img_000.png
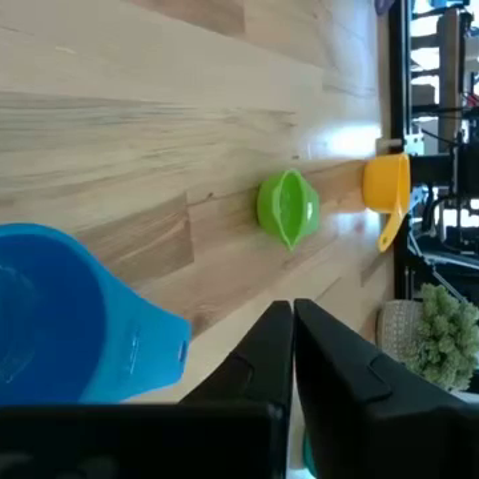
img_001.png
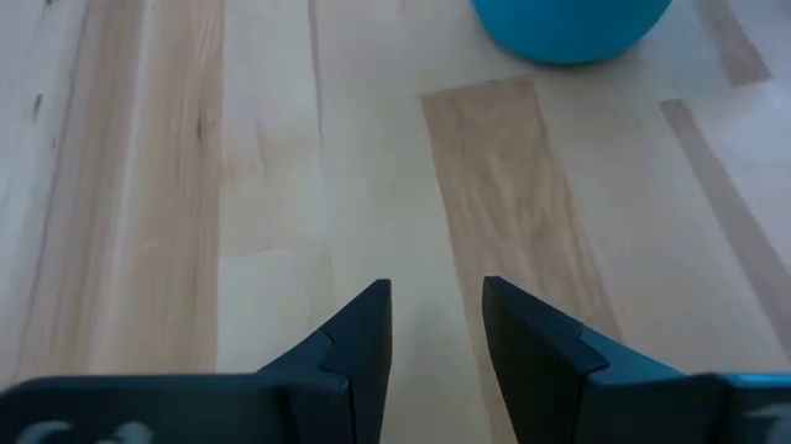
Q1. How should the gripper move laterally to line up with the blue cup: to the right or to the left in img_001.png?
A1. Right.

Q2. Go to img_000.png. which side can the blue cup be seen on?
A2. Left.

